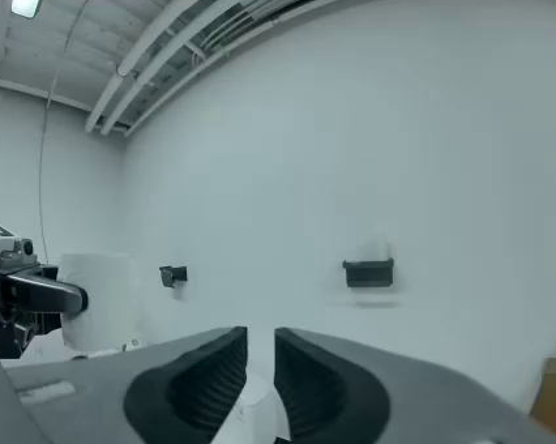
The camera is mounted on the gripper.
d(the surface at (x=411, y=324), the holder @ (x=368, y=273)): 265 millimetres
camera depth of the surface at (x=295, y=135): 913 millimetres
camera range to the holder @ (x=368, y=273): 714 millimetres
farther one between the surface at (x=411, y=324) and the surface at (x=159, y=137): the surface at (x=159, y=137)
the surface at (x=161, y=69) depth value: 1470 millimetres
